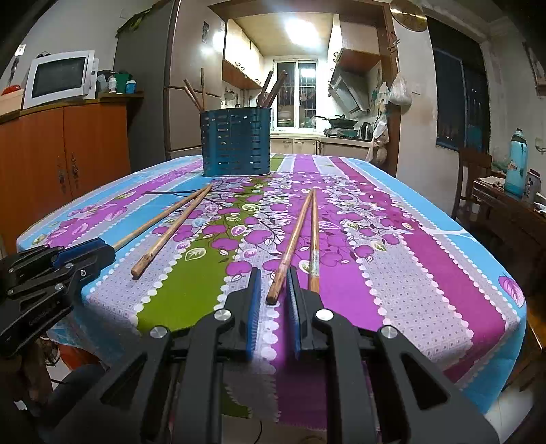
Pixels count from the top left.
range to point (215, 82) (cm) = 114
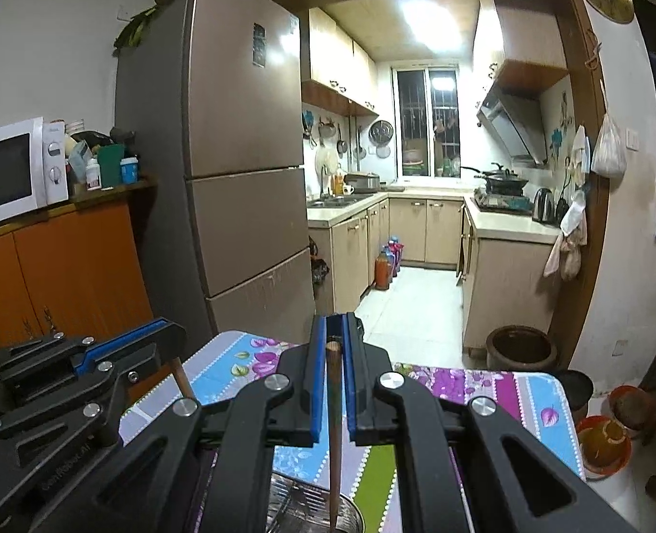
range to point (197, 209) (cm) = 74
